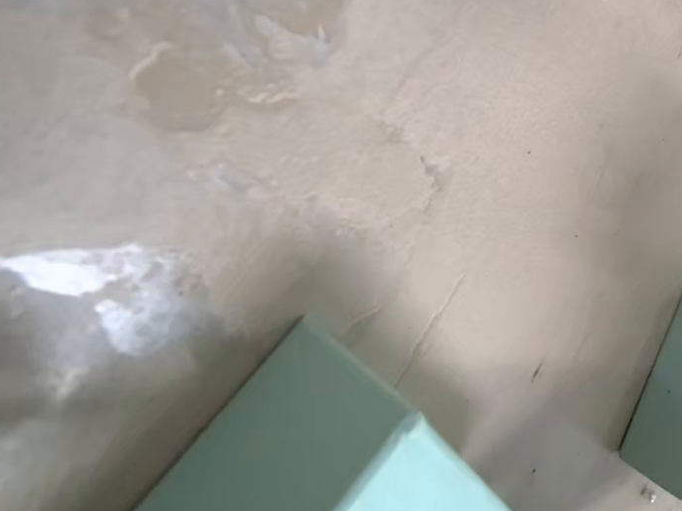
The surface at (276, 447) vs the surface at (625, 149), which is nearer the lens? Answer in a sentence. For the surface at (276, 447) versus the surface at (625, 149), closer to the camera is the surface at (276, 447).
The surface at (135, 38) vs the surface at (597, 289), which is nearer the lens? Answer in a sentence. For the surface at (135, 38) versus the surface at (597, 289), closer to the camera is the surface at (135, 38).
What distance is the surface at (563, 37) from the camera at, in m? Answer in a sentence. From where the picture was taken, the surface at (563, 37) is about 0.153 m away.
Now find how far the surface at (563, 37) is from the surface at (625, 149). Give it in m. Answer in a sentence. The vector from the surface at (625, 149) to the surface at (563, 37) has a length of 0.055 m.
Quick one: depth of the surface at (395, 286), in m? Answer in a sentence. From where the picture was taken, the surface at (395, 286) is about 0.152 m away.
Find the distance between the surface at (407, 314) and the camera. Give it in m. Answer in a sentence. From the lens, the surface at (407, 314) is about 0.158 m away.
What is the direct line distance between the surface at (135, 38) and the surface at (407, 314), in m? Answer in a sentence. A string stretched from the surface at (135, 38) to the surface at (407, 314) would measure 0.082 m.
